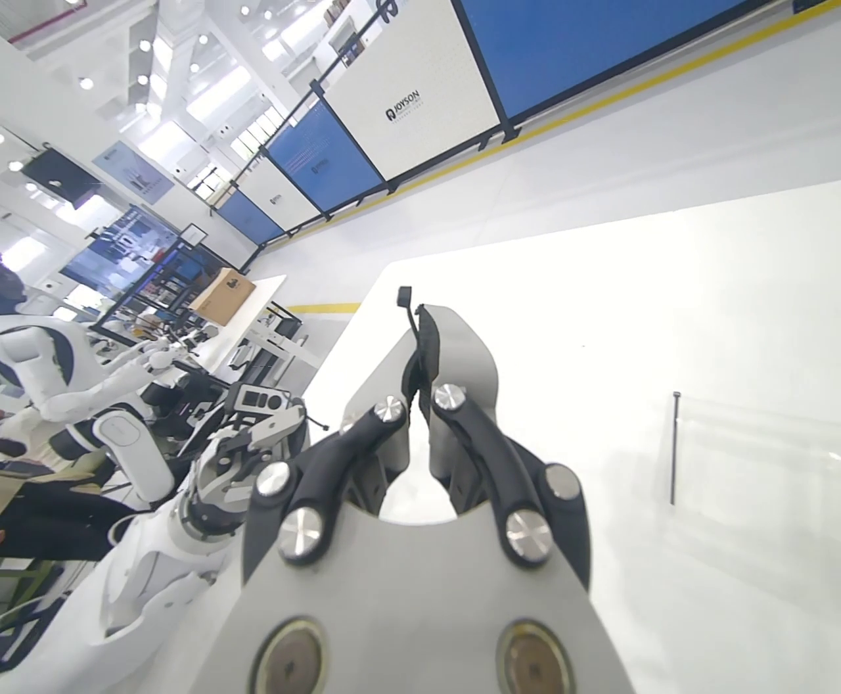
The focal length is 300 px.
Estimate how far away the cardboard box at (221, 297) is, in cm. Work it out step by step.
Actual size ≈ 30.4 cm
Endpoints: (205, 318), (240, 274)
Size in pixels = √((240 − 205)² + (318 − 274)²) = 56 px
Distance = focal length × actual size ÷ size in pixels = 300 × 30.4 ÷ 56 = 162.9 cm
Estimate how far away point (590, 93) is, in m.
1.99
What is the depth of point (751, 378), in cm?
27.0
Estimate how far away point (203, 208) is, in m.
4.22
